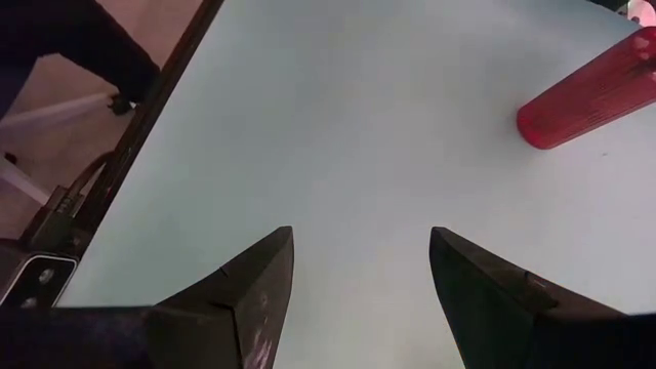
How far from the surface at (425, 154) is the surface at (315, 68) in cm? Reply in plain English.
The surface at (315, 68) and the surface at (425, 154) sit about 13.0 centimeters from each other.
Does the camera see the surface at (137, 292) at a greater distance than the surface at (425, 154)?
No
Camera distance of the surface at (315, 68) in cm? Reply in plain English.
Relative to the camera, the surface at (315, 68) sits at a depth of 31.0 centimeters.
Along the viewing direction, how far away is the surface at (224, 80) in cm? Reply in plain English.
The distance from the camera to the surface at (224, 80) is 29.4 centimeters.
Where along the depth axis is the surface at (464, 92), counting from the camera in cm? Reply in plain English.
The camera sees the surface at (464, 92) at a depth of 32.8 centimeters.
For this image, determine the depth of the surface at (454, 290). Give it in cm. Reply in plain English.
The range from the camera to the surface at (454, 290) is 8.7 centimeters.
what is distance between the surface at (85, 232) and the surface at (454, 290)
Give it in cm. Reply in plain English.
The straight-line distance between the surface at (85, 232) and the surface at (454, 290) is 26.9 centimeters.
